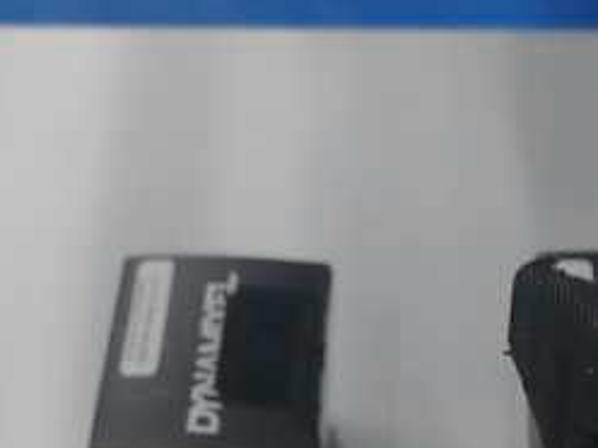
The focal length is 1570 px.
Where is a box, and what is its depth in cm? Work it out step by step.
Position in the image: (210, 439)
Endpoints: (95, 427), (322, 435)
Span in pixels = sqrt((322 - 95)^2 + (435 - 427)^2) = 227 px
Actual span ≈ 4.6 cm
Depth = focal length * actual span / span in pixels = 1570 * 4.6 / 227 = 31.8 cm
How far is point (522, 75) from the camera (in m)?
0.49
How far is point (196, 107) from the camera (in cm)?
48.4
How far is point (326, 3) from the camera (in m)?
0.65
